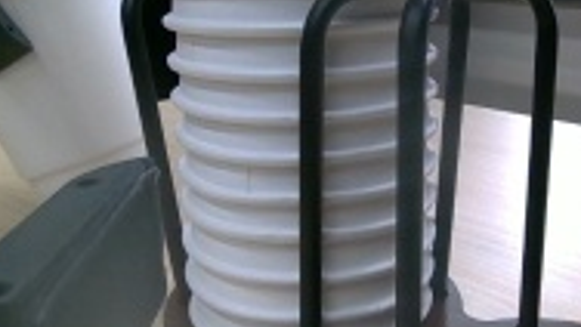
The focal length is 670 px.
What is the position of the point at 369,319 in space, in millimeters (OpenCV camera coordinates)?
(25, 48, 207)

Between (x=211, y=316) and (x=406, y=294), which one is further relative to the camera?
(x=211, y=316)

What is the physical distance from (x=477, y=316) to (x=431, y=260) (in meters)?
0.041

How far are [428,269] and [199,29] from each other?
0.111m

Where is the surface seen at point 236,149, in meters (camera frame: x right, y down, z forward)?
(-0.015, -0.004, 0.194)

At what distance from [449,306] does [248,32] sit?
0.124 metres

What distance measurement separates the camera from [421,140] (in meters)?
0.156

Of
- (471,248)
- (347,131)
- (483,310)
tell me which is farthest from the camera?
(471,248)

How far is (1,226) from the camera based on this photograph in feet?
1.180

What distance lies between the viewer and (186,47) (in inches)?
7.78

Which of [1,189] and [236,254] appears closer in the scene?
[236,254]

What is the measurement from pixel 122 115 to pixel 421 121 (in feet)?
0.609

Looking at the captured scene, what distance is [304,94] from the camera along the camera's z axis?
6.88 inches

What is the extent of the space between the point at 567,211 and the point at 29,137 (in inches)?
10.42

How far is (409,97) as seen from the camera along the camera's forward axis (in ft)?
0.503

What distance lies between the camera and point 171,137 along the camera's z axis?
50.6 centimetres

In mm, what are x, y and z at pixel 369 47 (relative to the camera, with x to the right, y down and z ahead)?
(22, -32, 184)

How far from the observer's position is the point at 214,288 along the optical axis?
215 millimetres

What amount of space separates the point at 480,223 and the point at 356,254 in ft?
0.514

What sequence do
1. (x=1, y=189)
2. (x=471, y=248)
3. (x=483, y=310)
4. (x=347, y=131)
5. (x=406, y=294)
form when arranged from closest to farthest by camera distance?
(x=406, y=294) < (x=347, y=131) < (x=483, y=310) < (x=471, y=248) < (x=1, y=189)

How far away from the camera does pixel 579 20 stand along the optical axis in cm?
144.8

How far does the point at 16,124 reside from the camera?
0.297 meters

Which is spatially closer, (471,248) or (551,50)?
(551,50)
